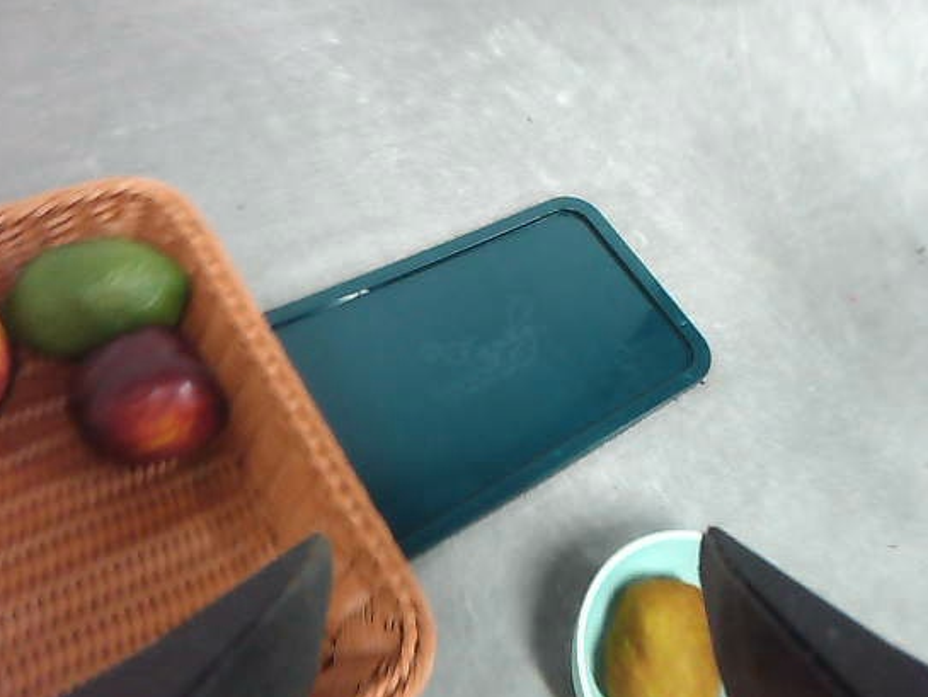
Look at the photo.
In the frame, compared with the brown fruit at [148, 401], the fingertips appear lower.
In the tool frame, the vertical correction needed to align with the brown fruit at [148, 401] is 6.1 centimetres down.
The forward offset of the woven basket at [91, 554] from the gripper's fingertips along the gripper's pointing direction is 19.4 centimetres.
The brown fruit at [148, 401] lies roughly 26.8 centimetres from the fingertips.
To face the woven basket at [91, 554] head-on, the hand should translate 19.4 centimetres to the left and 13.1 centimetres down.
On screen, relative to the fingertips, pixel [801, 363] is higher.
